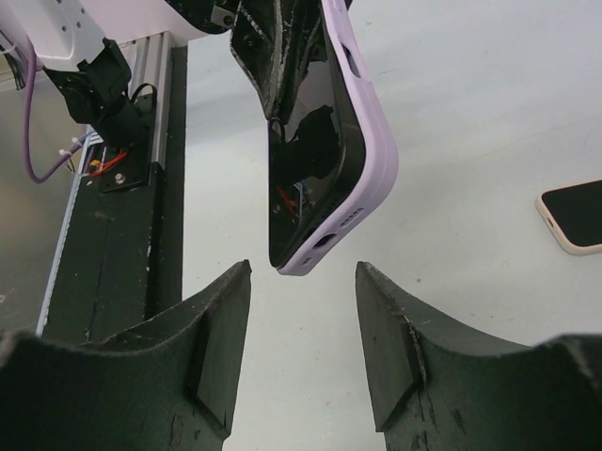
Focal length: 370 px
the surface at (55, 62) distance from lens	40.9 cm.
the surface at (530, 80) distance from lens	48.7 cm.
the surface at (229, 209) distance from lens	45.5 cm.
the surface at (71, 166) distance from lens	55.5 cm.
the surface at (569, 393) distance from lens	3.4 cm.
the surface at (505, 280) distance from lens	34.7 cm.
